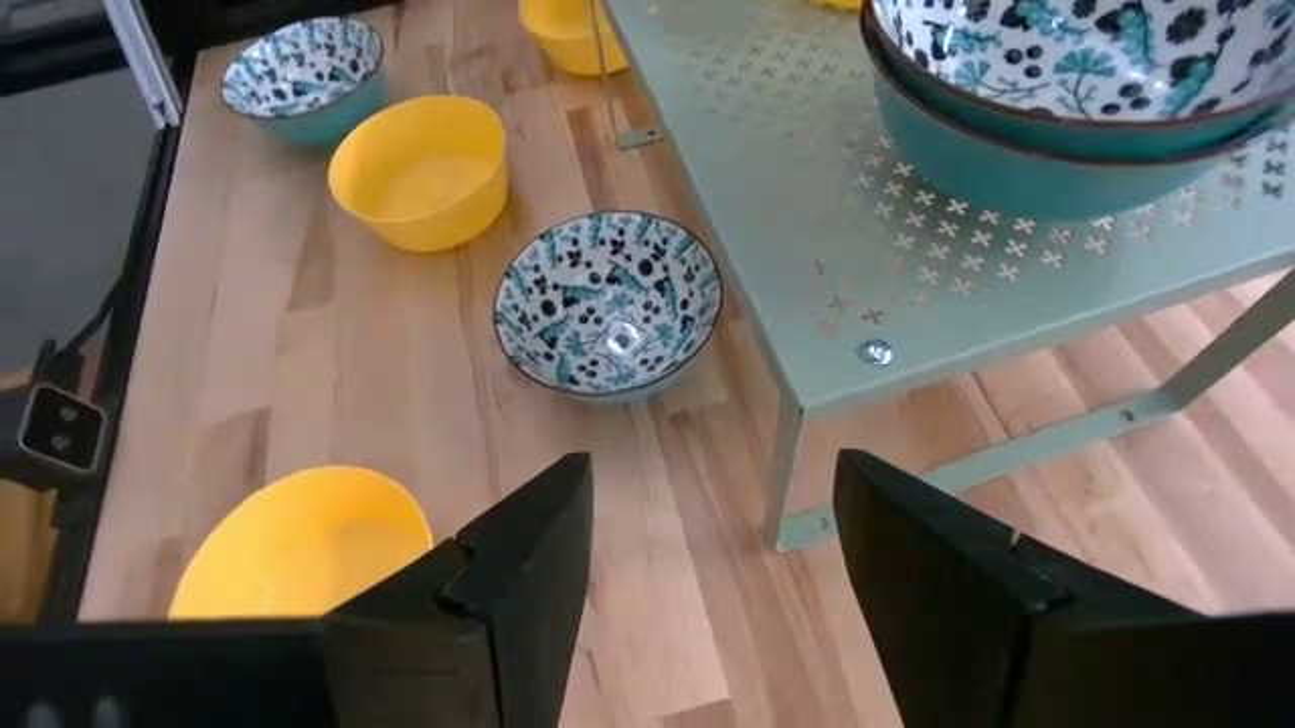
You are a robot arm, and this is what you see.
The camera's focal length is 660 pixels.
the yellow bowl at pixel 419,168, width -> Looks like 0.120 meters.
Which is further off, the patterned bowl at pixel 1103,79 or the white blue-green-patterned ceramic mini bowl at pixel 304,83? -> The white blue-green-patterned ceramic mini bowl is further away.
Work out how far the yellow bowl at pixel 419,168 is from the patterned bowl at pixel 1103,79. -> It's about 0.421 meters.
